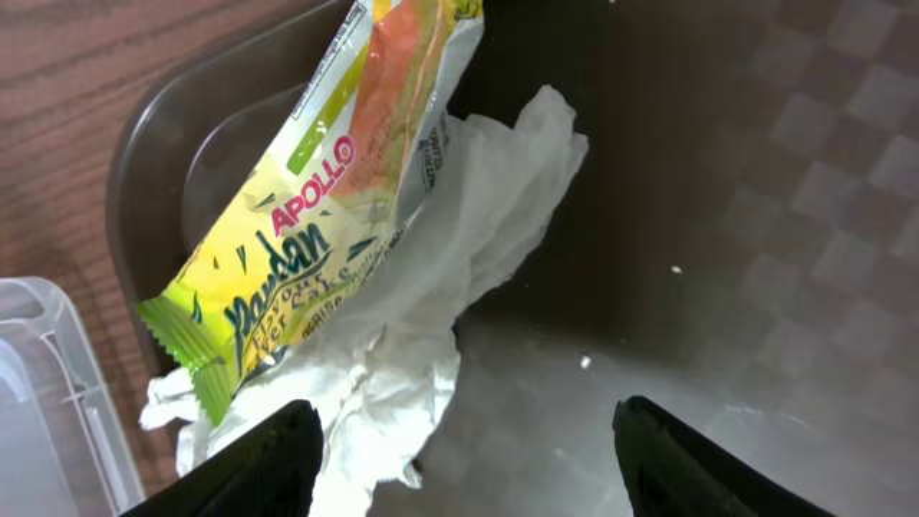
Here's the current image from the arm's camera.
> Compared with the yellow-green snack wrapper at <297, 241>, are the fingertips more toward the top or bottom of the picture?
Bottom.
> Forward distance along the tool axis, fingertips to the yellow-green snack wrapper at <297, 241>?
About 4.1 cm.
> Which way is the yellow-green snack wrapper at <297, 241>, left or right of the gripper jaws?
Left.
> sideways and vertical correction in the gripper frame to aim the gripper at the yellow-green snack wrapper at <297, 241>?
4.2 cm to the left, 2.3 cm up.
